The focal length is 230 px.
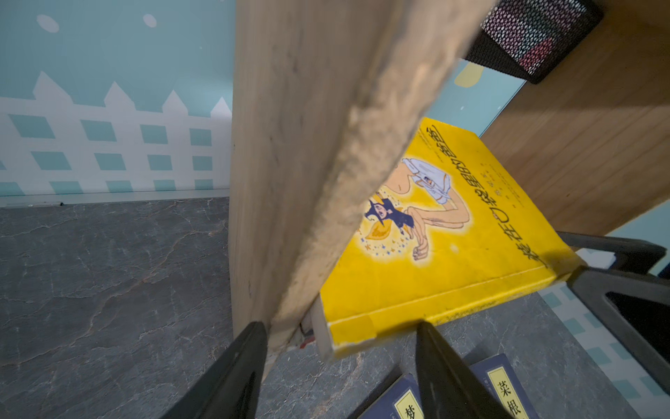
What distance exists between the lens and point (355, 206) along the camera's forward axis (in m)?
0.05

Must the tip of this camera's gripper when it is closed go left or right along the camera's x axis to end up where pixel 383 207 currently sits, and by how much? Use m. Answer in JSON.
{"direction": "right", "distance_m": 0.024}

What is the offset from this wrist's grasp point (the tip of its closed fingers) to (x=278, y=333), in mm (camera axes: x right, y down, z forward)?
(-26, 4, 10)

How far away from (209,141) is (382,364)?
427mm

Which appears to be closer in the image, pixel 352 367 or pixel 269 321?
pixel 269 321

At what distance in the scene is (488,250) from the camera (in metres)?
0.13

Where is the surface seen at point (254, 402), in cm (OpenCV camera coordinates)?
(-3.1, 6.8, 8.5)

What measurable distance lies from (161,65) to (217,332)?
326 mm

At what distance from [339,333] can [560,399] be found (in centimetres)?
57.6

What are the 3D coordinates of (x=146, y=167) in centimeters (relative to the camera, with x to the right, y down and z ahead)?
(-31.5, -5.3, 38.1)

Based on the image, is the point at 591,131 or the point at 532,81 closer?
the point at 591,131

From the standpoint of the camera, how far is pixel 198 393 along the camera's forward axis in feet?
0.20

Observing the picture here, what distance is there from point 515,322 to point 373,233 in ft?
1.82

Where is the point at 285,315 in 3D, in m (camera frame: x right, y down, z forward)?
(-0.020, 0.040, 0.088)

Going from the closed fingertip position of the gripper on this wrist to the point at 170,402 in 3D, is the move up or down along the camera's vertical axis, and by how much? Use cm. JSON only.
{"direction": "down", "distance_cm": 14.5}

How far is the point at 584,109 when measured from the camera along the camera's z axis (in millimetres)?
288

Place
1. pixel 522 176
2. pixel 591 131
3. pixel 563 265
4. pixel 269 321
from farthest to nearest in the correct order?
pixel 522 176, pixel 591 131, pixel 563 265, pixel 269 321

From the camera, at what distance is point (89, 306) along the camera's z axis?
27.1 cm

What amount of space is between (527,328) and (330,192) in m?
0.64

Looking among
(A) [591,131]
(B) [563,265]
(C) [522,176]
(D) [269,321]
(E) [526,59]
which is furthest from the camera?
(C) [522,176]

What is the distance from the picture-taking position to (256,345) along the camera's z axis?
0.09 metres

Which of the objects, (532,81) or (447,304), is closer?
(447,304)

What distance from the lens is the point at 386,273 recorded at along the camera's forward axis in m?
0.10

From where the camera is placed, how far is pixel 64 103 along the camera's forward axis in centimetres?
28.8

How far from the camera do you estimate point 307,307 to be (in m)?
0.09

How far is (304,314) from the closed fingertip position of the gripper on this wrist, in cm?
1.6

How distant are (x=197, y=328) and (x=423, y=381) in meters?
0.31
